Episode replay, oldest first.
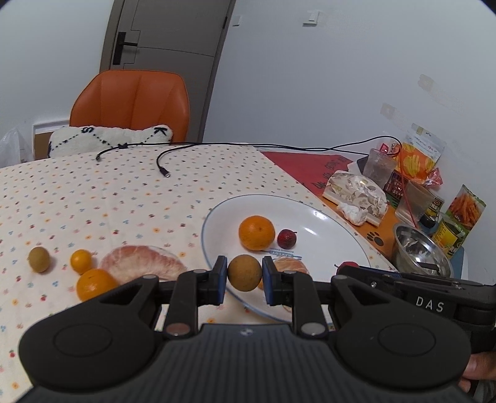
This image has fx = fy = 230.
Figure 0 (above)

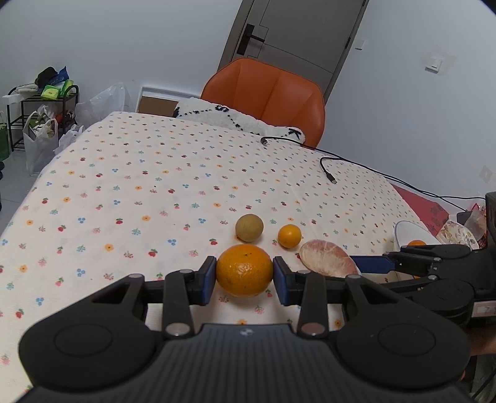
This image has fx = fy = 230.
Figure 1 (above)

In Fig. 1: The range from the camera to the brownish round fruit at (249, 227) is 21.3 cm.
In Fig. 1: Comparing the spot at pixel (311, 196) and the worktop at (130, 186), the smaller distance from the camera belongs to the worktop at (130, 186).
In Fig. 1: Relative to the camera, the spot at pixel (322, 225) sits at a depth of 29.0 cm.
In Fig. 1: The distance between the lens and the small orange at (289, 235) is 22.5 cm.
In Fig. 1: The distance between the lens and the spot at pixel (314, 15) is 117.7 cm.
